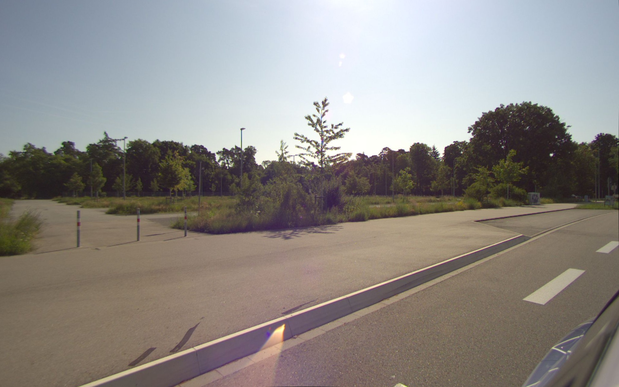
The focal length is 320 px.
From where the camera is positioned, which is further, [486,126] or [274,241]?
[486,126]

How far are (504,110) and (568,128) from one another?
11.2 meters

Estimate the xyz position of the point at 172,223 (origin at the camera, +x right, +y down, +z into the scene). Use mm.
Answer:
(-6072, 1461, 14627)

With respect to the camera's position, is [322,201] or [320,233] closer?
[320,233]

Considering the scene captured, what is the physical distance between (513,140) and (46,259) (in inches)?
2848

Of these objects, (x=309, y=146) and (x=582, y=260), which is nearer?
(x=582, y=260)

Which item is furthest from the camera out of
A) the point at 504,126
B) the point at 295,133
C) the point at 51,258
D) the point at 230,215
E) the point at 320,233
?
the point at 504,126

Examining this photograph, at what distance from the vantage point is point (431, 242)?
849 cm

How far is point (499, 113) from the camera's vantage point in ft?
215

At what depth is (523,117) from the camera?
6440 centimetres

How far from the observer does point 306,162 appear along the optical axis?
17.3 m

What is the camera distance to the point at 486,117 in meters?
66.6

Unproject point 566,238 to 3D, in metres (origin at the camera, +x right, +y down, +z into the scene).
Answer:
(8.58, 1.53, 10.50)

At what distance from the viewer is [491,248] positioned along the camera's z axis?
7.76 m

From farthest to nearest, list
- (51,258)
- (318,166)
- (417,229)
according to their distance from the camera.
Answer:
(318,166)
(417,229)
(51,258)

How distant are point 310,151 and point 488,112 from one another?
6603 centimetres

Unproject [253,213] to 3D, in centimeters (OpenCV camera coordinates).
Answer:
(-205, 87, 1258)

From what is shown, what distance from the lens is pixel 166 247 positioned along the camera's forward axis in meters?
8.27

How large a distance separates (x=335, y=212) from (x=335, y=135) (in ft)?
12.6

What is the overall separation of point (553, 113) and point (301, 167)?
7169 cm

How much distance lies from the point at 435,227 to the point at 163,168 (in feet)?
83.0

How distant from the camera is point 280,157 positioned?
38.5m

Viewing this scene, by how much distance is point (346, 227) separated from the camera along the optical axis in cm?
1310
